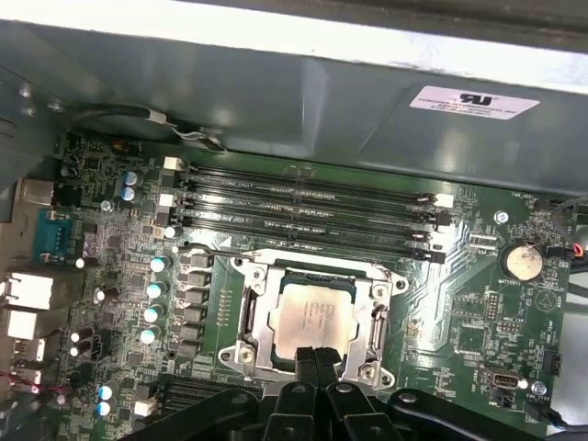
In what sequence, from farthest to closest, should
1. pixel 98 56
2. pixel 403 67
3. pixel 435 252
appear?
pixel 435 252 → pixel 98 56 → pixel 403 67

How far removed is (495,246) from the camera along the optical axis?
20.9 centimetres

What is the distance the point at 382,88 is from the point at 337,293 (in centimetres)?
12.8

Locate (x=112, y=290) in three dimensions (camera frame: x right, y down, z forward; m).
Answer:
(-0.104, 0.038, 0.211)

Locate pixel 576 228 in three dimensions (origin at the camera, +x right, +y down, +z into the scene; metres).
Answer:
(0.177, 0.002, 0.224)

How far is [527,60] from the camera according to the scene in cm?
6.2

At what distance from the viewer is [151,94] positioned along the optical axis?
0.144 m

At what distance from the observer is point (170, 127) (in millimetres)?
184

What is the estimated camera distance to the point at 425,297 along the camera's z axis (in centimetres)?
21.0

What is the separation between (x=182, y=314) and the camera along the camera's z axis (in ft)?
0.696

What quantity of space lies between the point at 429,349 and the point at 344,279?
65 mm

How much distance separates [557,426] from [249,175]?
0.702 ft

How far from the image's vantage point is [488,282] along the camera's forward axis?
209mm

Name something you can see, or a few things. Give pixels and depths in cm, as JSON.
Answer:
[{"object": "cpu cover", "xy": [303, 268], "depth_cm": 20.9}, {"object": "round coin battery", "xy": [522, 261], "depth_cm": 20.3}, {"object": "green motherboard", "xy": [478, 303], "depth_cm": 20.9}]

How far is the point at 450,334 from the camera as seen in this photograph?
210mm

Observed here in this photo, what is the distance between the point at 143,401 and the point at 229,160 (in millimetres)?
142

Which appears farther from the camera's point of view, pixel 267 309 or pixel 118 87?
pixel 267 309
